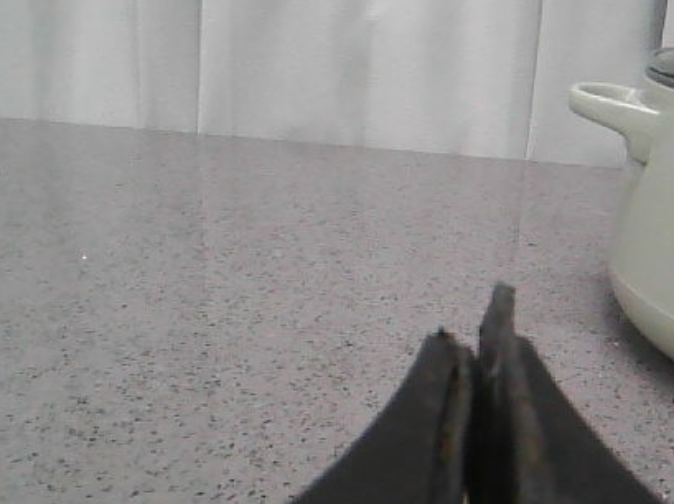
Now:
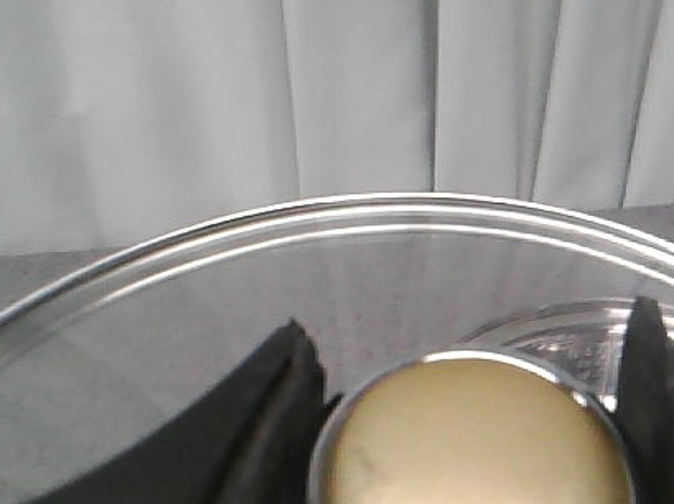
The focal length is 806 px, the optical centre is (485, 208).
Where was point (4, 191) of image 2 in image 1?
[304, 78]
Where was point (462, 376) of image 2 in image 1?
out of view
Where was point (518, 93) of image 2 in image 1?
out of view
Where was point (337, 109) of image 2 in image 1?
[576, 36]
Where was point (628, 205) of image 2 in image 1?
out of view
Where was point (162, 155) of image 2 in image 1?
[428, 66]
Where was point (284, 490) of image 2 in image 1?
on the gripper
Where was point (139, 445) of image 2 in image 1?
on the gripper
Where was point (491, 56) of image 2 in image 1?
out of view
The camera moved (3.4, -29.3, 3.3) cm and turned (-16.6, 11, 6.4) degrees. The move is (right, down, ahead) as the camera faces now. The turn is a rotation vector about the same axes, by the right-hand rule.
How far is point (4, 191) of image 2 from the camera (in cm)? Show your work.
Match in image 1: (304, 78)
Lens distortion: small
Corrected for the turn = (304, 78) rotated by (16.6, -11, -6.4) degrees = (74, -165)
Parallax in y = -165 - 191 = -356 px
Pixels from centre = -165 - 208 = -373 px
Depth = (focal length × move down - pixels from centre × move ahead) / parallax = (806 × (-29.3) - (-373) × 3.3) / (-356) = (-23615.8 - (-1230.9)) / (-356) = -22384.9 / (-356) = 62.9 cm
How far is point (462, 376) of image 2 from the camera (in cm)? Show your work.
Match in image 1: out of view, so can't triangulate
Depth ≈ 10.7 cm
